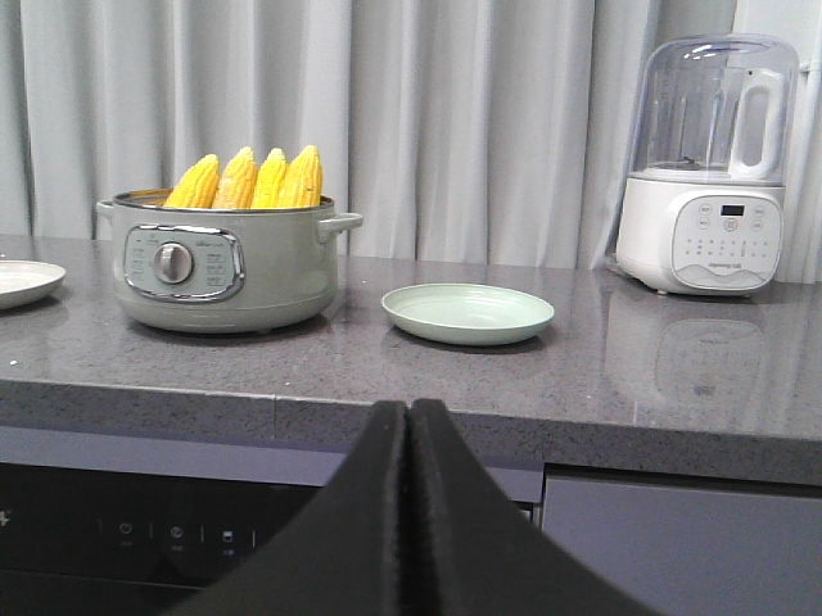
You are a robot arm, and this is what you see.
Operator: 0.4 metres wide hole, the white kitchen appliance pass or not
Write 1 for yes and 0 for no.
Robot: 1
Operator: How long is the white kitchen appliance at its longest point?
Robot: 0.357 metres
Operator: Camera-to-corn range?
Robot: 0.786 metres
